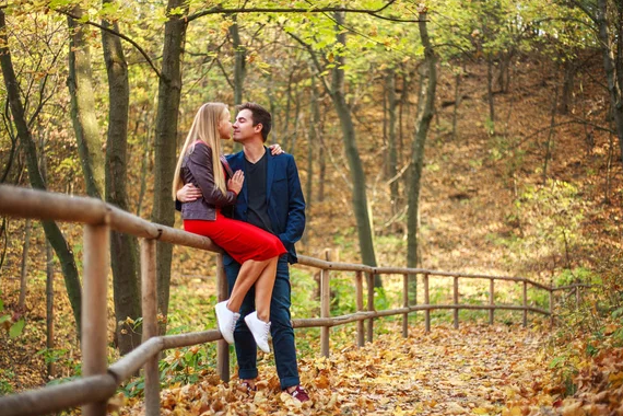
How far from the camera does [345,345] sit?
32.0 ft

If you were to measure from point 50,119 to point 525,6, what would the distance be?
1101 cm

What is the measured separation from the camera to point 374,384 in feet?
20.5

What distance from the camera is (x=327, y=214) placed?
2805 cm

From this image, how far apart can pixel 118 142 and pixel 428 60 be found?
9.39 m

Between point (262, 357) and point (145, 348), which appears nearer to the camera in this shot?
point (145, 348)

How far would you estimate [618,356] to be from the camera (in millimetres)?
4812

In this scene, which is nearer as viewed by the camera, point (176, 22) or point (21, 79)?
point (176, 22)

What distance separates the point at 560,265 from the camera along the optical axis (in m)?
21.6

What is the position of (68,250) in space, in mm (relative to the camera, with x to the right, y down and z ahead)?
(-3384, 585, 9838)

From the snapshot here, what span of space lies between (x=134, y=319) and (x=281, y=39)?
1436 cm

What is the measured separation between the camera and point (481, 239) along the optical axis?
24097 millimetres

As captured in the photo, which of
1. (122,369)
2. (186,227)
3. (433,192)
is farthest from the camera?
(433,192)

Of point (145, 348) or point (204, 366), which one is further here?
point (204, 366)

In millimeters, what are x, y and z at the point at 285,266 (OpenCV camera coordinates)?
(-190, 433, 5244)

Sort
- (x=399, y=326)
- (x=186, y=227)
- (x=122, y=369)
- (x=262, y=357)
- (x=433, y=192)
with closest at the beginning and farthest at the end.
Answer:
(x=122, y=369) → (x=186, y=227) → (x=262, y=357) → (x=399, y=326) → (x=433, y=192)

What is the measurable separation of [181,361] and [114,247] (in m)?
3.15

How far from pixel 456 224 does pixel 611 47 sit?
12.3m

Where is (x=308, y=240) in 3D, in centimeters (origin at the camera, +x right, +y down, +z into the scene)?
(-10, 120, 2629)

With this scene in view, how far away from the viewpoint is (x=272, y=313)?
16.8ft

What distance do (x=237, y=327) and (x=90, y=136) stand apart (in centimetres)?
544

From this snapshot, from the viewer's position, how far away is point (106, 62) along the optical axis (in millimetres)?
8550

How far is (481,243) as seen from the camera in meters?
23.9
